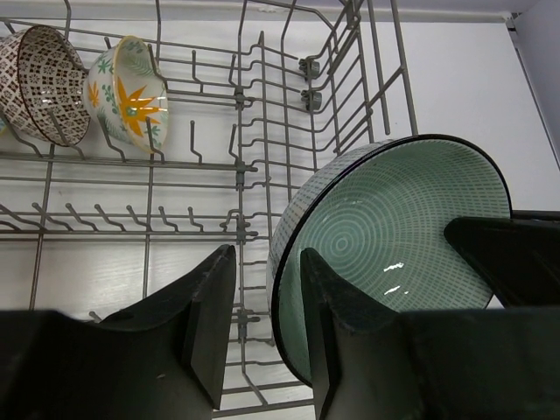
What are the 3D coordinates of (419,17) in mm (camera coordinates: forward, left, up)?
(618, -250, 359)

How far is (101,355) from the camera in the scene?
0.152 feet

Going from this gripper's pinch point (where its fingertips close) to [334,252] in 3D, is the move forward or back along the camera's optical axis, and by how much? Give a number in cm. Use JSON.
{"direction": "forward", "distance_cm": 2.4}

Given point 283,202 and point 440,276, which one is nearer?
point 440,276

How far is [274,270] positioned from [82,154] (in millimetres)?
358

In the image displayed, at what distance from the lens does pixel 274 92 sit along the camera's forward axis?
493 millimetres

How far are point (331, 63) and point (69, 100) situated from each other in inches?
12.70

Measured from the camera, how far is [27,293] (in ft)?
1.16

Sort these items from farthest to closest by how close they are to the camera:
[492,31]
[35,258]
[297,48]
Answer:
[492,31] > [297,48] > [35,258]

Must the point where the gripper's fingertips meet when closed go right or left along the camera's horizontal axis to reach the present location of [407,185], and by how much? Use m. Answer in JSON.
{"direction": "right", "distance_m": 0.063}

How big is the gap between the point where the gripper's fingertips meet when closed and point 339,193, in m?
0.04

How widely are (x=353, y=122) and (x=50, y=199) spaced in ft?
1.38

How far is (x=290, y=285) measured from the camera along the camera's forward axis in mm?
142

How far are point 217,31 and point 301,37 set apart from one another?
0.14m

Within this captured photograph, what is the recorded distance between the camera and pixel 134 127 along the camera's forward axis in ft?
1.33

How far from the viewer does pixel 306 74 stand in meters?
0.51

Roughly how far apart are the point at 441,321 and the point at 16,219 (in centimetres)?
44.5

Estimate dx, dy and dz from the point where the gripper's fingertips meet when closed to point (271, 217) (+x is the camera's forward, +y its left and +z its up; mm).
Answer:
(295, 8, 13)

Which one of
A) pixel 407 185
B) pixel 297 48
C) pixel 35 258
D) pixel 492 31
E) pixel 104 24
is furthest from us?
pixel 492 31

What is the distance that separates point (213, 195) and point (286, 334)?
1.062 ft

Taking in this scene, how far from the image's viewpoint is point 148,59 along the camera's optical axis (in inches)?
15.12

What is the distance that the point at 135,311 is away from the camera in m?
0.08

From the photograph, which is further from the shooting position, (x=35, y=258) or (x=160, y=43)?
(x=160, y=43)

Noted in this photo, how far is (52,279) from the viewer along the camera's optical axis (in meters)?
0.36

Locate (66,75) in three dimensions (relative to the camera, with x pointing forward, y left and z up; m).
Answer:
(0.354, 0.226, 0.146)

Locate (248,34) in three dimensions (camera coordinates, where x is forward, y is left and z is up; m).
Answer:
(0.509, 0.051, 0.270)

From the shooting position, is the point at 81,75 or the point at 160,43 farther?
the point at 160,43
